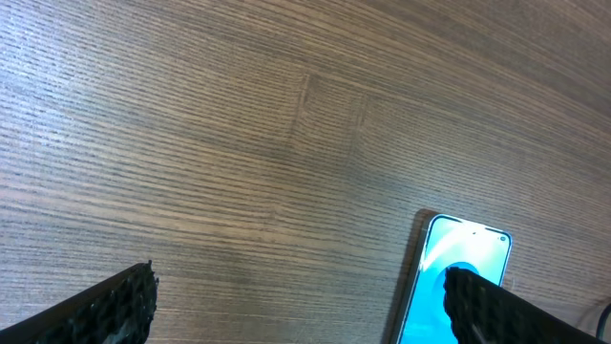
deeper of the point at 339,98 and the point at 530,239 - the point at 530,239
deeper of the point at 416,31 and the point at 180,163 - the point at 416,31
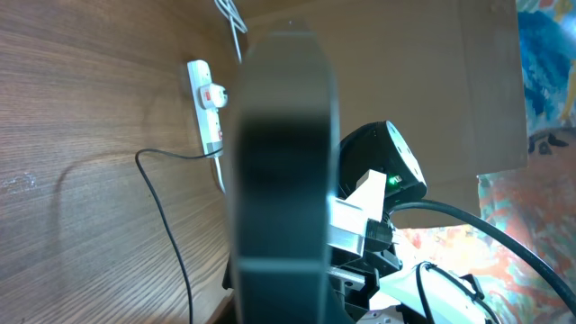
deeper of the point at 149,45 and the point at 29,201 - the point at 149,45
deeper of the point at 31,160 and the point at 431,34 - the point at 431,34
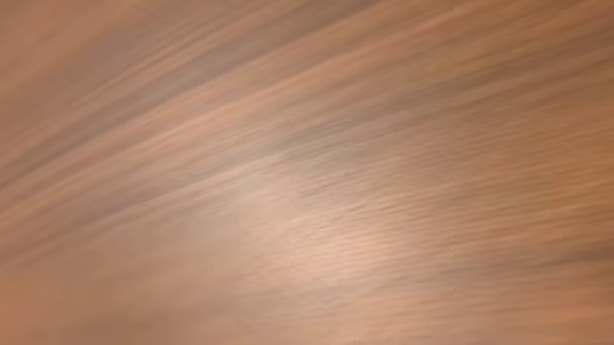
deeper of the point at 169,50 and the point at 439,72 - the point at 169,50
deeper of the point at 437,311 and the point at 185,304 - the point at 185,304
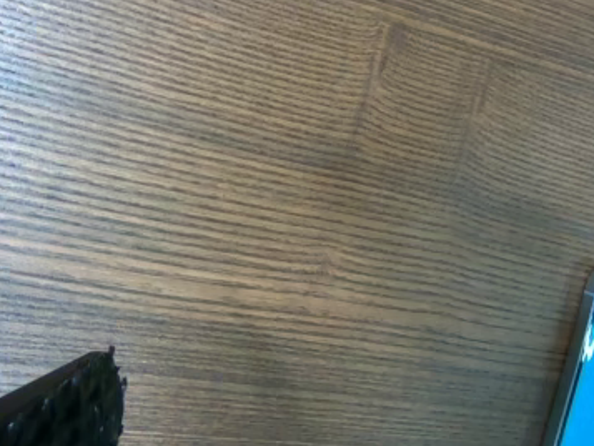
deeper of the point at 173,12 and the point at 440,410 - the point at 440,410
